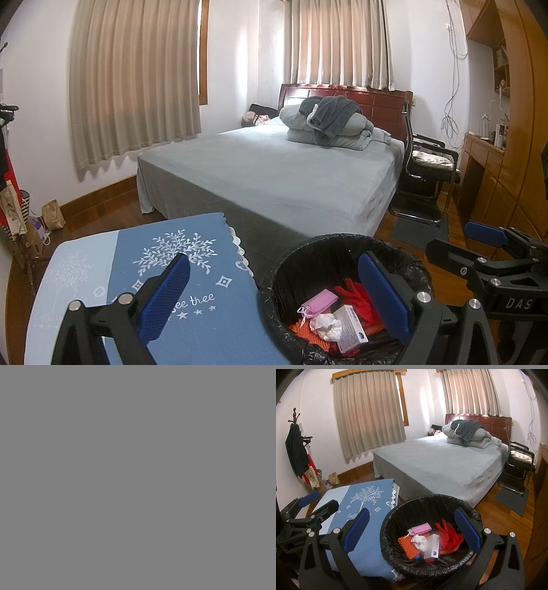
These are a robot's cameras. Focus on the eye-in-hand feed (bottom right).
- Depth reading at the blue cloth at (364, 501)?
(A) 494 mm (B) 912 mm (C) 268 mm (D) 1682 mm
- A
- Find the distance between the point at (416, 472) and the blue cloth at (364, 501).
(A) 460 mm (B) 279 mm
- A
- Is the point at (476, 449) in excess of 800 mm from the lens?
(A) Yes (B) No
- A
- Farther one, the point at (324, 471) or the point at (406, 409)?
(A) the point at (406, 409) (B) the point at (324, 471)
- A
